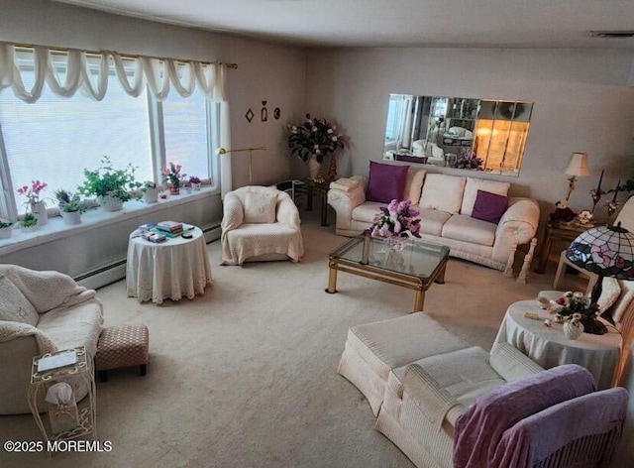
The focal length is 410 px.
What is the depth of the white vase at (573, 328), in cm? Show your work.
Edges: (563, 330), (583, 330)
Actual size ≈ 11.8 cm
Size in the image = 583 - 563 = 20 px
Depth = focal length × actual size / size in the image = 410 × 11.8 / 20 = 241.9 cm
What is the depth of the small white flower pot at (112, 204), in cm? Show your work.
Edges: (98, 200), (123, 204)
Actual size ≈ 24.3 cm
Size in the image = √((123 - 98)² + (204 - 200)²) = 25 px
Depth = focal length × actual size / size in the image = 410 × 24.3 / 25 = 398.5 cm
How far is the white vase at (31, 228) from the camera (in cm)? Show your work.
Edges: (20, 229), (39, 227)
Actual size ≈ 15.7 cm
Size in the image = √((39 - 20)² + (229 - 227)²) = 19 px
Depth = focal length × actual size / size in the image = 410 × 15.7 / 19 = 338.8 cm
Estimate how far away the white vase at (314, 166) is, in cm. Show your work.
Edges: (313, 155), (315, 180)
Actual size ≈ 37.7 cm
Size in the image = √((315 - 313)² + (180 - 155)²) = 25 px
Depth = focal length × actual size / size in the image = 410 × 37.7 / 25 = 618.3 cm
